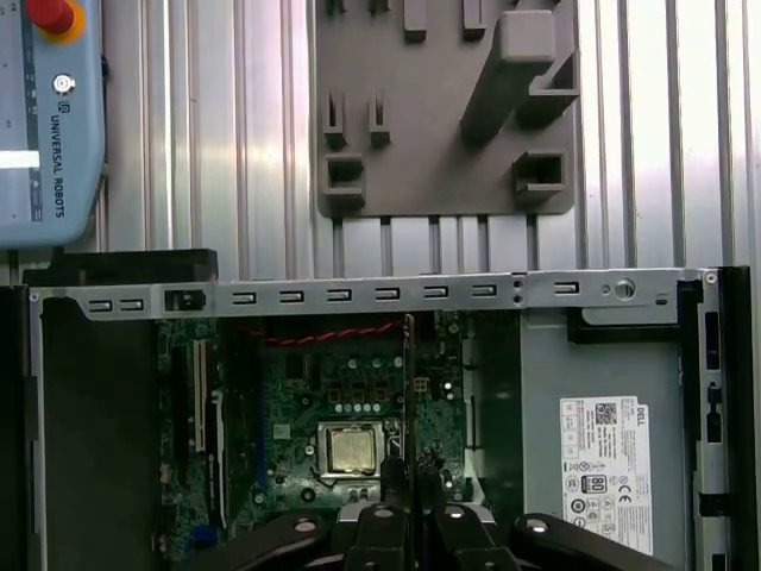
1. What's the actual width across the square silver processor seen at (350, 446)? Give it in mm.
52mm, roughly.
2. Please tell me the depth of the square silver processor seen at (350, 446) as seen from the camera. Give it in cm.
The depth is 36.7cm.
